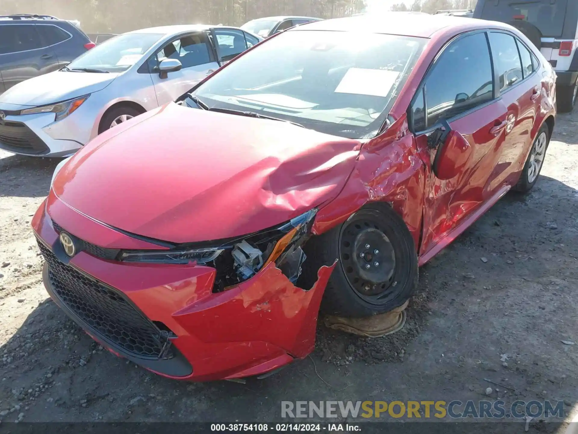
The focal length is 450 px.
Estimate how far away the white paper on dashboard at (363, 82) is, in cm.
274.2
